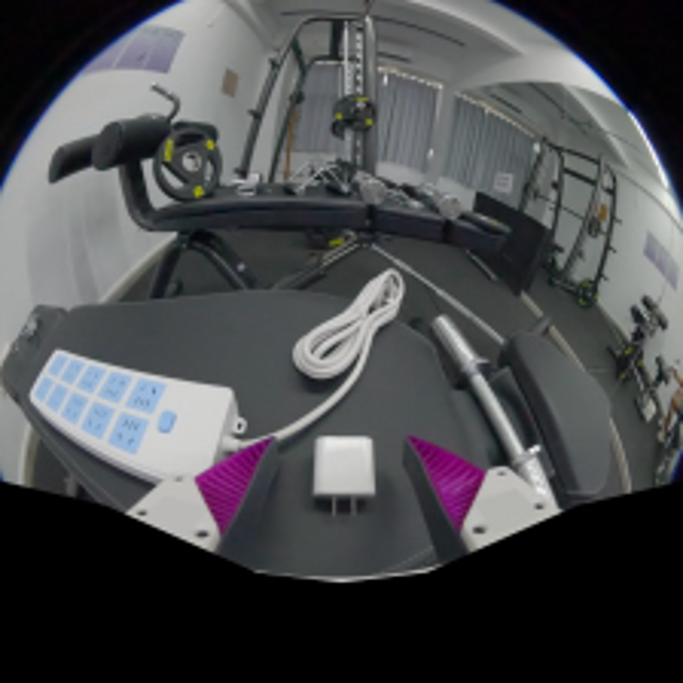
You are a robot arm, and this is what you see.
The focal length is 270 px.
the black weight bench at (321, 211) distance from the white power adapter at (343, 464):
637 millimetres
